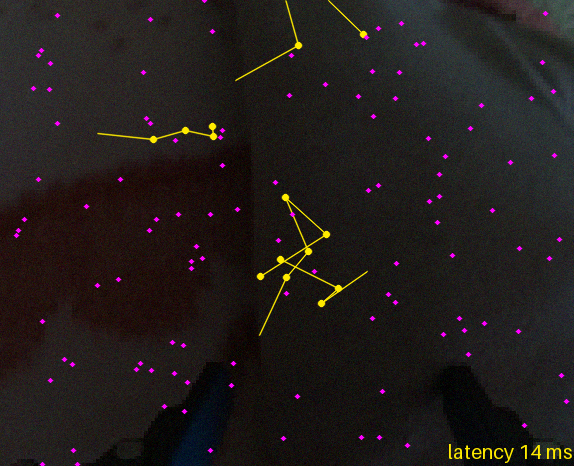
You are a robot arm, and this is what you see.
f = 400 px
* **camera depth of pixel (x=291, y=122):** 13.3 cm
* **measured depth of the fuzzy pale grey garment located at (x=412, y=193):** 12.6 cm
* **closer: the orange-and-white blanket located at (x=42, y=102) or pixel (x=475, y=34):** The orange-and-white blanket located at (x=42, y=102)
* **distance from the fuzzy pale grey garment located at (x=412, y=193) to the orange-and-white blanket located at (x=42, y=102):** 14.5 cm
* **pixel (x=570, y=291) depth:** 12.4 cm
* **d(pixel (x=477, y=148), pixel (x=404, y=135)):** 3.1 cm
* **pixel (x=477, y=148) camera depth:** 13.6 cm
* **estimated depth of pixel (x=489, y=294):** 11.9 cm
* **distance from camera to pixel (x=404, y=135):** 13.2 cm
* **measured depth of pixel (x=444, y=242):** 12.2 cm
